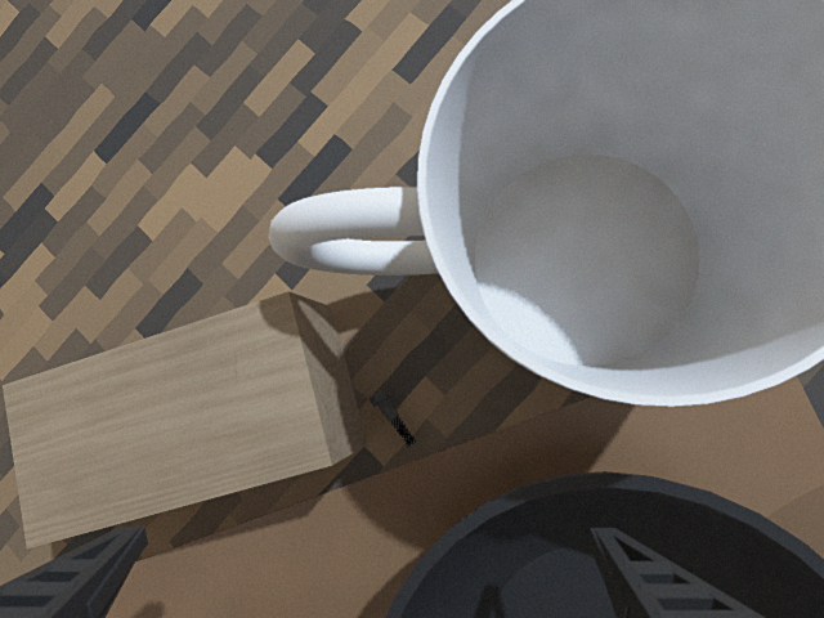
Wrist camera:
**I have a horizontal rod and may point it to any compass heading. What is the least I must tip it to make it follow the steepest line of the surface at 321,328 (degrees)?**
90 deg.

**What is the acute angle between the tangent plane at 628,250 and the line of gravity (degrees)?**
90 deg.

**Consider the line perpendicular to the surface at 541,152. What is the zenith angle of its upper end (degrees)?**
81 deg.

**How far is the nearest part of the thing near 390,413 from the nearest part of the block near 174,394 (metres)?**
0.005 m.

